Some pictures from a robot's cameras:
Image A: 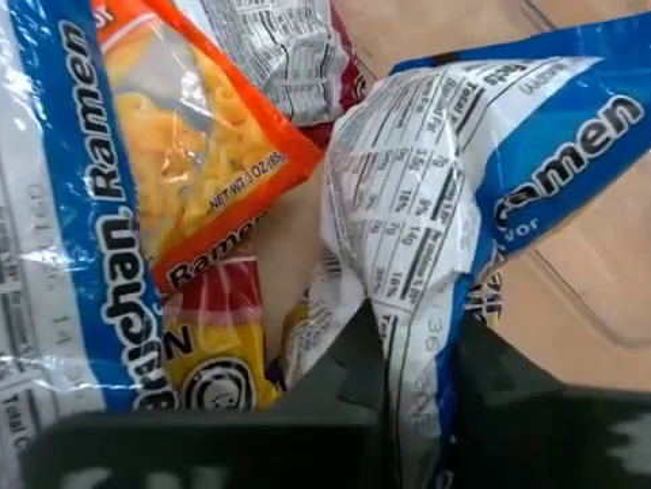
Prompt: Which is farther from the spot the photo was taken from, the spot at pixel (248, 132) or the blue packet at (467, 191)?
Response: spot at pixel (248, 132)

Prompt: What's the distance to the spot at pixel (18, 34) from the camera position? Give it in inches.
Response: 3.4

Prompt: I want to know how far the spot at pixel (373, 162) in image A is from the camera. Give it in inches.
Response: 3.7

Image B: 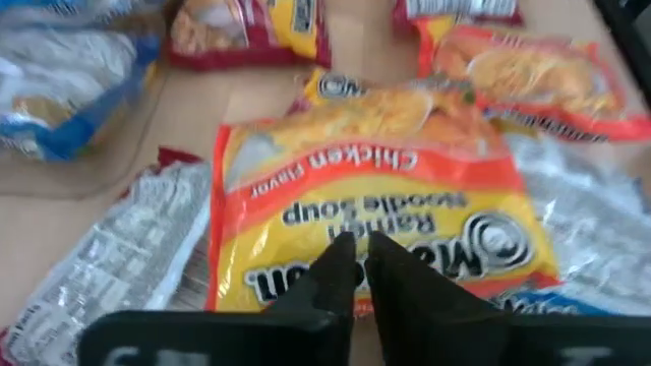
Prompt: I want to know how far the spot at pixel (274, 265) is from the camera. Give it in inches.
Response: 4.7

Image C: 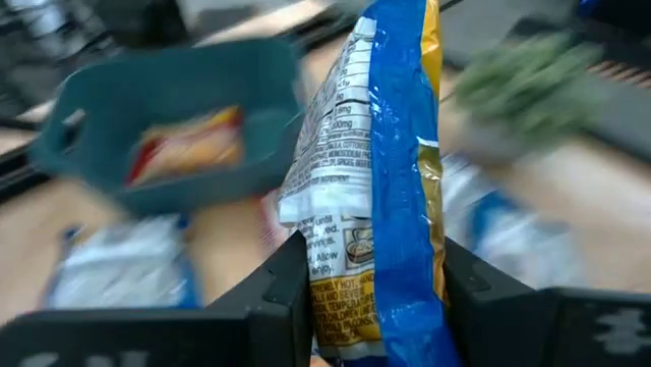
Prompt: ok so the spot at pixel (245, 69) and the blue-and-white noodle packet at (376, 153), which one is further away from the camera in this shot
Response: spot at pixel (245, 69)

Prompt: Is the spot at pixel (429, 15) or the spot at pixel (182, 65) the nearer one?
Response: spot at pixel (429, 15)

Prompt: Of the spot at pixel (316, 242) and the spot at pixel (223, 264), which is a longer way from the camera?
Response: spot at pixel (223, 264)

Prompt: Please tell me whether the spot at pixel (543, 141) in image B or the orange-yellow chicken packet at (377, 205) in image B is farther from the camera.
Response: spot at pixel (543, 141) in image B

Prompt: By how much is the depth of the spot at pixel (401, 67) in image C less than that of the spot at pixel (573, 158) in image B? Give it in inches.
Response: 3.6

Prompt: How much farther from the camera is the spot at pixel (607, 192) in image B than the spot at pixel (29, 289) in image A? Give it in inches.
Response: 3.5

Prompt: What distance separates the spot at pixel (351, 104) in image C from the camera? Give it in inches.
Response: 3.2

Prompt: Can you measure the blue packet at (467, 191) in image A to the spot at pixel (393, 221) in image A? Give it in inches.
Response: 0.6

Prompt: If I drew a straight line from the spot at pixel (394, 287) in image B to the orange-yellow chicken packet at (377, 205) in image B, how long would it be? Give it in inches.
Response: 2.2

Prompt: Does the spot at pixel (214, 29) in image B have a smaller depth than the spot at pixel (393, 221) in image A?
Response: No

